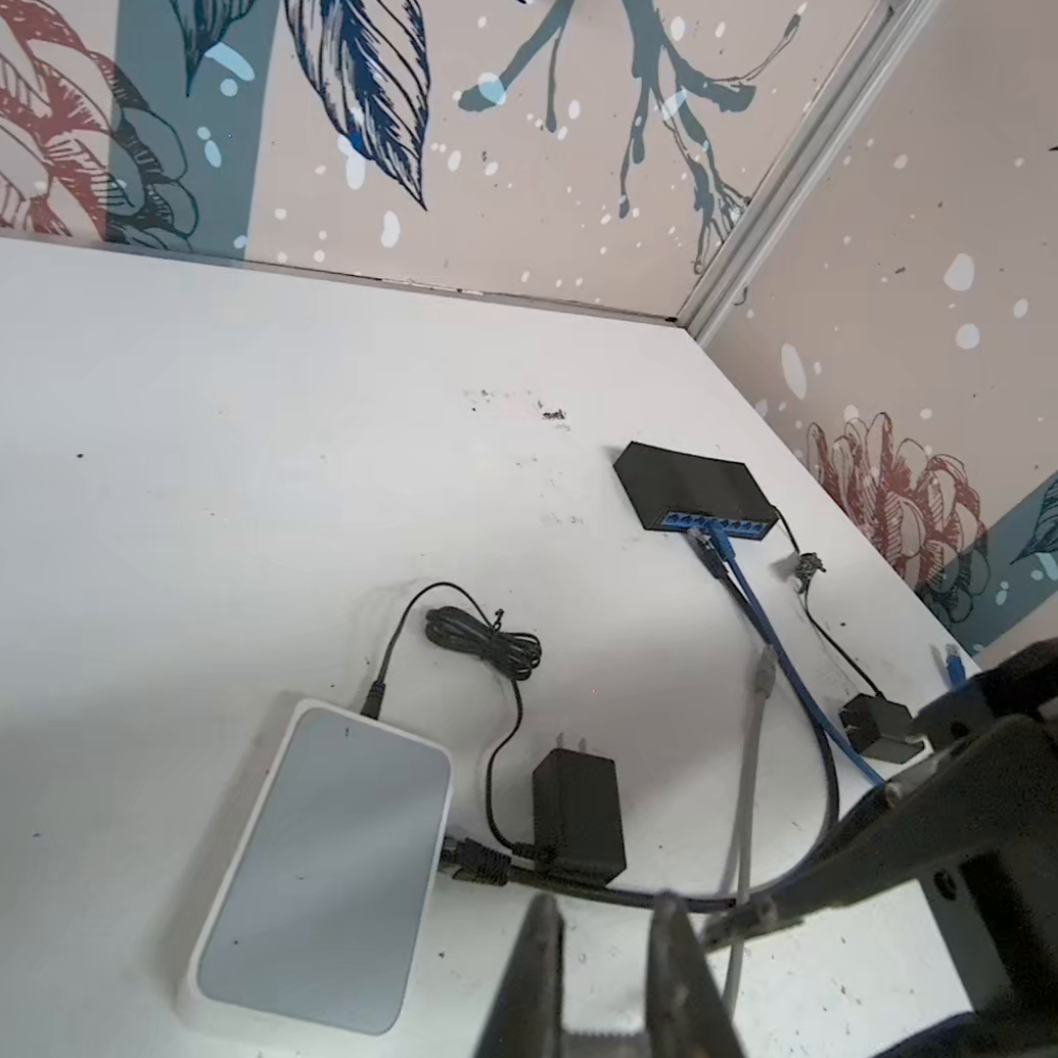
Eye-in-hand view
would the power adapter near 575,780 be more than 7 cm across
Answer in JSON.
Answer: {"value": false}
